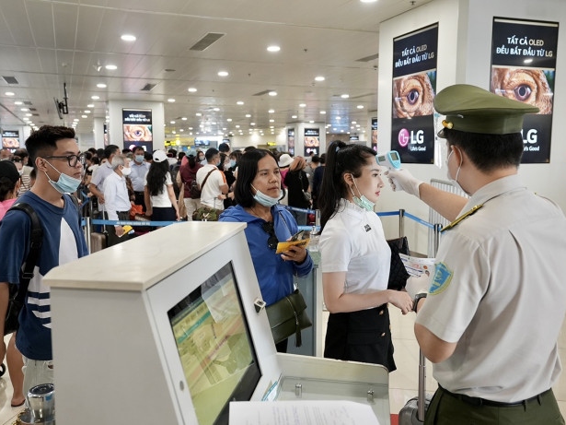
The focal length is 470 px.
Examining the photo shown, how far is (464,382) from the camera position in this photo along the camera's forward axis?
1.26 meters

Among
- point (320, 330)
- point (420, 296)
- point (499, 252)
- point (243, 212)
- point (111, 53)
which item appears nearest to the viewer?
point (499, 252)

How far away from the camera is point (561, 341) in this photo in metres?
4.29

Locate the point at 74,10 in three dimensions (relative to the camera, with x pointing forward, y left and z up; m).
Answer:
(6.62, 2.95, 2.85)

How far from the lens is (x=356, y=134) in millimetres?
38737

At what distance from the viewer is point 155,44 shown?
28.1 ft

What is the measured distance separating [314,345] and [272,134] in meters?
38.3

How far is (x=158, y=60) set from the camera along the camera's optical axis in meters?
9.94

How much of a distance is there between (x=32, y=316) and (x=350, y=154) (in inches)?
60.9

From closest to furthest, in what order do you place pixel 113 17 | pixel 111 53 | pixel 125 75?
pixel 113 17 < pixel 111 53 < pixel 125 75

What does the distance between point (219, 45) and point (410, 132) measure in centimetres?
404

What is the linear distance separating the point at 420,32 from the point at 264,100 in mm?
11235

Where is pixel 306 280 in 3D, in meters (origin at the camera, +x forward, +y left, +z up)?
(3.31, -0.16, -0.48)

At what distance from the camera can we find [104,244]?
21.3 feet

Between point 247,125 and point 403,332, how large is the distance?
27044 mm

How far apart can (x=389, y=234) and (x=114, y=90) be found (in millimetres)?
10066

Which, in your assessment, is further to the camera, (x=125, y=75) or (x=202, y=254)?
(x=125, y=75)

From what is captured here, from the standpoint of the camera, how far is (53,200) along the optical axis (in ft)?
7.06

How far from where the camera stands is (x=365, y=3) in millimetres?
6315

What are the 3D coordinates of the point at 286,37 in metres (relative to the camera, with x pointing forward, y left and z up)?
(8.13, -0.06, 3.02)

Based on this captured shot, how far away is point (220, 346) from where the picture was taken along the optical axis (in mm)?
1069

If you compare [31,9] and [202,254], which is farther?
[31,9]
